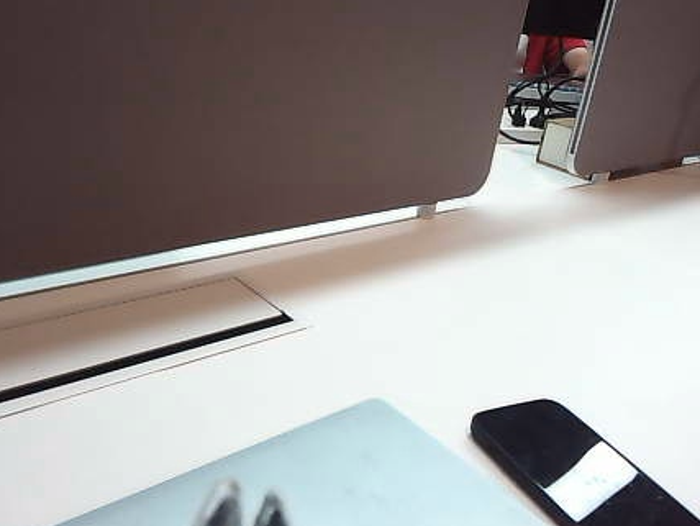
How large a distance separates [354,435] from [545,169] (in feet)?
2.823

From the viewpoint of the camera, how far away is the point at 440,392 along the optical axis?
575 millimetres

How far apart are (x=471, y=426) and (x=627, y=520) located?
11.3 centimetres

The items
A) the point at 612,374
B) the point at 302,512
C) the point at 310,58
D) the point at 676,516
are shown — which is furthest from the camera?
the point at 310,58

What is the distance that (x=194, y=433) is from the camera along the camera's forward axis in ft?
1.607

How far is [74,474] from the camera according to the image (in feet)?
1.445

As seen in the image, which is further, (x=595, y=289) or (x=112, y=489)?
(x=595, y=289)

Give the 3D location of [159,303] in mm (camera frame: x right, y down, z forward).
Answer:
(-165, 35, 640)

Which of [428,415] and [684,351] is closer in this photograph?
[428,415]

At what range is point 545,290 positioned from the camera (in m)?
0.779

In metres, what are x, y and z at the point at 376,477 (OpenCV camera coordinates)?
(0.015, 0.126, 0.445)

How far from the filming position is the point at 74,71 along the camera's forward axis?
0.547 metres

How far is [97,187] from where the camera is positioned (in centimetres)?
60.5

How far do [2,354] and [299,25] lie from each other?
371 millimetres

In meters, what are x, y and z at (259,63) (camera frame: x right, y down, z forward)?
(-0.080, -0.179, 0.654)

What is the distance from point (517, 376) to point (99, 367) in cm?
32.7

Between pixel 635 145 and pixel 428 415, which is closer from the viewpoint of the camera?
pixel 428 415

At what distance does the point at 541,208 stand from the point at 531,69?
0.946 metres

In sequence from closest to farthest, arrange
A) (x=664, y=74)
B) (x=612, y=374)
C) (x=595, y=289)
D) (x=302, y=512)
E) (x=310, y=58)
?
(x=302, y=512)
(x=612, y=374)
(x=310, y=58)
(x=595, y=289)
(x=664, y=74)

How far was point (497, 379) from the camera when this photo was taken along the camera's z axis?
605mm

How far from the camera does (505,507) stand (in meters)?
0.438

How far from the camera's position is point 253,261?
2.446 feet

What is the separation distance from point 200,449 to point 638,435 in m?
0.316
